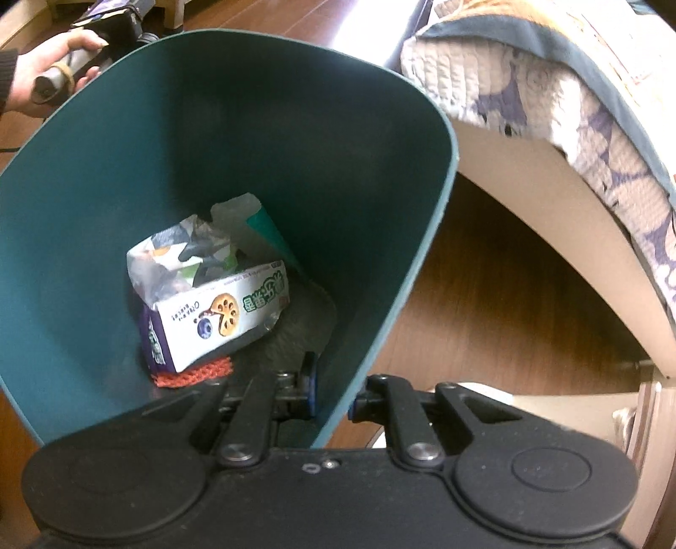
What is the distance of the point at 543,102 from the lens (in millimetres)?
208

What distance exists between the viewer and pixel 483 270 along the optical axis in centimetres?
58.6

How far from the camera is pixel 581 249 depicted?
42.2cm

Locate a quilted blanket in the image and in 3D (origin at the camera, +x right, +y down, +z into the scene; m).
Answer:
[549,85], at (0.203, -0.194, 0.195)

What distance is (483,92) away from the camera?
0.237m

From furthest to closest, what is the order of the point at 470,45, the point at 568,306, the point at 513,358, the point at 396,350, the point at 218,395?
the point at 568,306, the point at 513,358, the point at 396,350, the point at 470,45, the point at 218,395

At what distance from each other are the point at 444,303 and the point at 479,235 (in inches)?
7.30

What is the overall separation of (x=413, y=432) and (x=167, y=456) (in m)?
0.052

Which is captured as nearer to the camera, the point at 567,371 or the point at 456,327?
the point at 456,327

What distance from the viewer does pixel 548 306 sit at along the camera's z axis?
65.5 centimetres

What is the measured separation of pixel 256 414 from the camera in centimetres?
7.2

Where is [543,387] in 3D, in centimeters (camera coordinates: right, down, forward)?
(50.4, 22.8, 61.0)

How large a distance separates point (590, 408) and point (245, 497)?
0.515m

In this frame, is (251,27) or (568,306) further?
(568,306)

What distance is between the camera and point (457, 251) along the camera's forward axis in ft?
1.868

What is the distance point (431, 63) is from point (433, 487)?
335 millimetres

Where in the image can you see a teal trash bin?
[106, 178]

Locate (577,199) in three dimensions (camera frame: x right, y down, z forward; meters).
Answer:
(0.335, -0.127, 0.322)

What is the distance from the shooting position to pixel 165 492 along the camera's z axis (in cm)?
4.0
